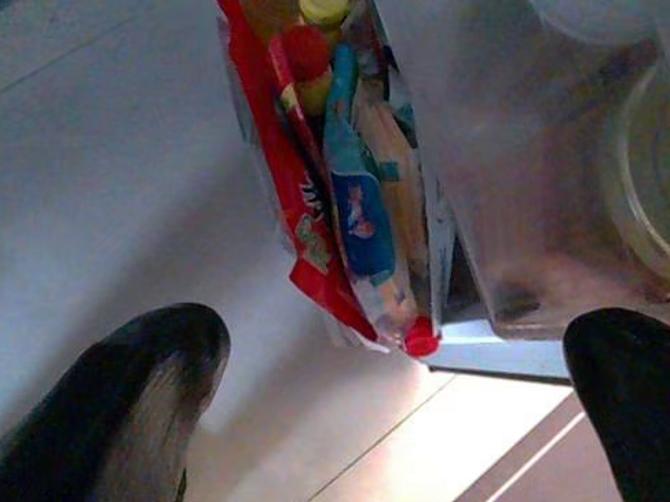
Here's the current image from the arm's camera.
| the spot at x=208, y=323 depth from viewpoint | 9.5 centimeters |
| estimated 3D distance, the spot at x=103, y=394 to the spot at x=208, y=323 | 2.9 centimeters |
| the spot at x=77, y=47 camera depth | 78.2 centimeters |
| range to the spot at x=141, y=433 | 7.0 centimeters |
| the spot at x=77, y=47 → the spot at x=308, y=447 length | 64.3 centimeters |
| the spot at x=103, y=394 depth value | 6.8 centimeters |
